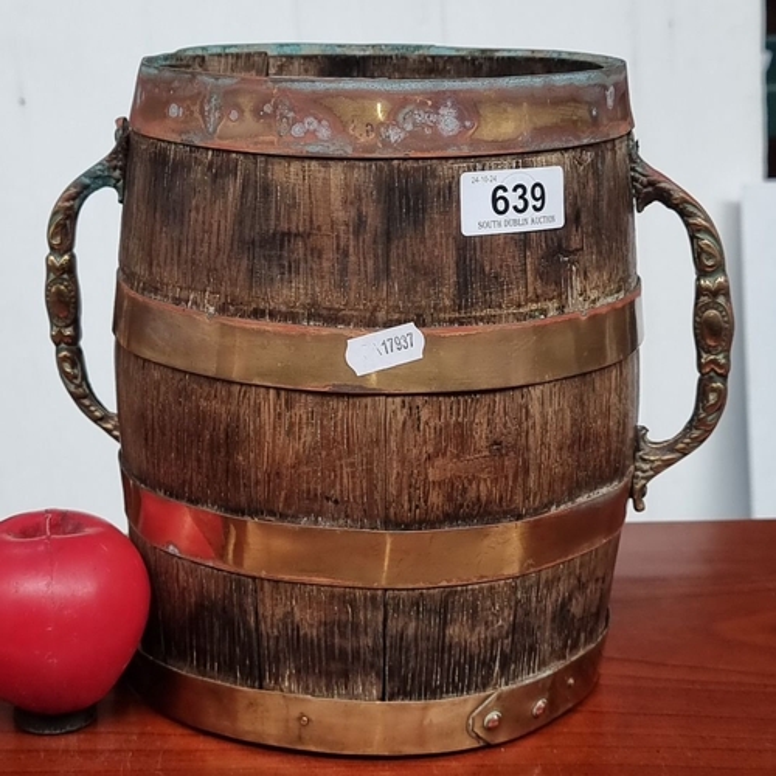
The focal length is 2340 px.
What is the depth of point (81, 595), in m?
1.049
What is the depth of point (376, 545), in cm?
103.2
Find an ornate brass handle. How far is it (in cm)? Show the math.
Position in the image: (702, 326)
Endpoints: (640, 509), (686, 193)
Apparent size = sqrt((686 - 640)**2 + (509 - 193)**2) = 319 px
Physical size ~ 14.9 cm
Distance from the camera = focal length * physical size / apparent size = 2340 * 14.9 / 319 = 109.3 cm
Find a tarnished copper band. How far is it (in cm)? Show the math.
Position in the image: (328, 348)
Endpoints: (118, 339), (630, 353)
Apparent size = sqrt((630 - 118)**2 + (353 - 339)**2) = 512 px
Physical size ~ 22.5 cm
Distance from the camera = focal length * physical size / apparent size = 2340 * 22.5 / 512 = 102.8 cm
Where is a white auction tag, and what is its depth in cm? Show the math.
Position in the image: (512, 200)
Endpoints: (461, 205), (562, 196)
Apparent size = sqrt((562 - 461)**2 + (205 - 196)**2) = 101 px
Physical size ~ 4.4 cm
Distance from the camera = focal length * physical size / apparent size = 2340 * 4.4 / 101 = 101.9 cm
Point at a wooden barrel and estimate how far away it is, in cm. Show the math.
Position in the image: (377, 388)
Endpoints: (371, 748), (377, 47)
Apparent size = sqrt((377 - 371)**2 + (748 - 47)**2) = 701 px
Physical size ~ 31.1 cm
Distance from the camera = focal length * physical size / apparent size = 2340 * 31.1 / 701 = 103.8 cm
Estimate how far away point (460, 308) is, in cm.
101.6
